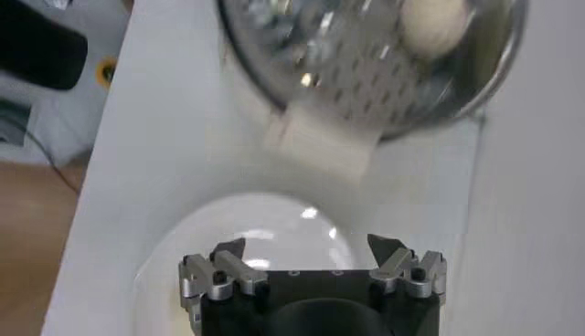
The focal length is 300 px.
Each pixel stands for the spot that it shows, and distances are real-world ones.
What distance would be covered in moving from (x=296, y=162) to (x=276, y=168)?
33 millimetres

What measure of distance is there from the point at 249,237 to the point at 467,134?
0.43 metres

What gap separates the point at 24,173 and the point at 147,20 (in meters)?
0.93

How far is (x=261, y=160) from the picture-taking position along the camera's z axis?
17.39 inches

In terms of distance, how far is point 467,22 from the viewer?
0.32 meters

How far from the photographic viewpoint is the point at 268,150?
0.45m

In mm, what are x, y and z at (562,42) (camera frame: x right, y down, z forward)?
(537, -263, 599)

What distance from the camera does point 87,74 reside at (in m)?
0.82

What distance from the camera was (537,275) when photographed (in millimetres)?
565

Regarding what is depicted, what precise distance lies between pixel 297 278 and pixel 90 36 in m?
0.96

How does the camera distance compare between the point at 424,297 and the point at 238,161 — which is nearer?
the point at 424,297

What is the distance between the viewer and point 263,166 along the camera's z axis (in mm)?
442

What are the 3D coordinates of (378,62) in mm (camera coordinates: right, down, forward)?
(94, -124, 334)

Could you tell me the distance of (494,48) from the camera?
307 mm

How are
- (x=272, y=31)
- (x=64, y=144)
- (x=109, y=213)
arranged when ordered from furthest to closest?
(x=64, y=144) > (x=109, y=213) > (x=272, y=31)

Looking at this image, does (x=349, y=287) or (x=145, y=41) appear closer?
(x=349, y=287)

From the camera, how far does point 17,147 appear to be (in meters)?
0.82

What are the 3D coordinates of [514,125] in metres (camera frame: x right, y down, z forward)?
(0.410, -0.090, 0.557)

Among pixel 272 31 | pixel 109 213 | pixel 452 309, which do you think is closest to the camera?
pixel 272 31

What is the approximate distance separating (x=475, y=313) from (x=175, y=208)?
53.7 centimetres

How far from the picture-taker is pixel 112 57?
2.734ft

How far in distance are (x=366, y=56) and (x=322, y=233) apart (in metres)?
0.25

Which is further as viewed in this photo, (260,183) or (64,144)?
(64,144)
